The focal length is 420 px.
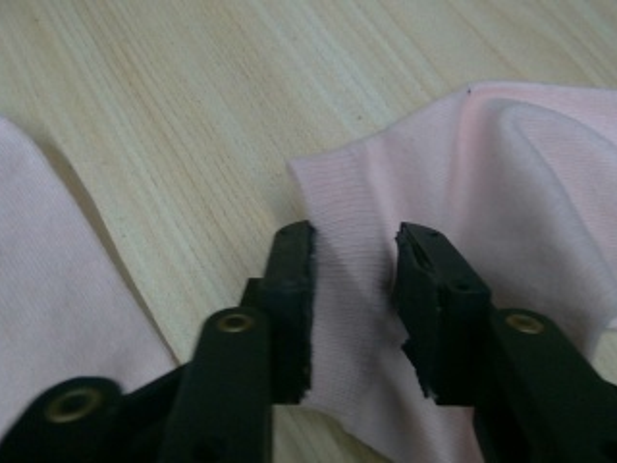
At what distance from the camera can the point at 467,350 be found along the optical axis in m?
0.07

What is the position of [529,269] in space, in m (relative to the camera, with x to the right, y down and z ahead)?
(0.042, 0.007, 0.078)

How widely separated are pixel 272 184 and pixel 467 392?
0.07 metres

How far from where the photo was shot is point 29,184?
112mm

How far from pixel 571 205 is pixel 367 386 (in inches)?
2.26

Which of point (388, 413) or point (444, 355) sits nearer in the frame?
point (444, 355)

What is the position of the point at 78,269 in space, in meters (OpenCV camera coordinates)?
(-0.060, 0.010, 0.111)

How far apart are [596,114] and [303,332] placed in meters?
0.11

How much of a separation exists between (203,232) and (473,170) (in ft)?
0.25

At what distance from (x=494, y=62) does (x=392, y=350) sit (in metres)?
0.10

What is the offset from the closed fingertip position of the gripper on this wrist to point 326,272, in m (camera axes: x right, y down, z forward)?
(-0.008, 0.003, -0.019)

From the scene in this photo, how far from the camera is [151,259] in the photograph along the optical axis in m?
0.12

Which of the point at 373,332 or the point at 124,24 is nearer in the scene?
the point at 373,332

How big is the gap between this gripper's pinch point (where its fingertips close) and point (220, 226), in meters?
0.04

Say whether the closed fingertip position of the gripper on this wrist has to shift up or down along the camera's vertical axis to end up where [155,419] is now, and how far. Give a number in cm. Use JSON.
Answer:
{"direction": "down", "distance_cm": 2.0}

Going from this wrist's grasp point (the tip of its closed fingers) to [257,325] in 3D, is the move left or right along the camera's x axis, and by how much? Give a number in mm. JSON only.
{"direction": "left", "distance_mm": 20}

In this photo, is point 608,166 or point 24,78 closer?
point 608,166

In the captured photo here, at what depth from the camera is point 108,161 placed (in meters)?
0.12

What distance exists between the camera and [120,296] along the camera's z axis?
0.11 meters

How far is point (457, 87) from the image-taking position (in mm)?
127

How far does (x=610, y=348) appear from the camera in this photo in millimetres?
110

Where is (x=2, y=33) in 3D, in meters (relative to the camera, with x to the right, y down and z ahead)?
(-0.095, -0.062, 0.132)

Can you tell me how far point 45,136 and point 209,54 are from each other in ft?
0.18

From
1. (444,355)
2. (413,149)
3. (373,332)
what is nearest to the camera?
(444,355)

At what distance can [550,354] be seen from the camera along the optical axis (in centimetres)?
5.8

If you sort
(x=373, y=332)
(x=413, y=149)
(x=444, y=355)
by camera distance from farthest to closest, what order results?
(x=413, y=149) → (x=373, y=332) → (x=444, y=355)

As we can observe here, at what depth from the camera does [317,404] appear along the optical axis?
0.10 meters
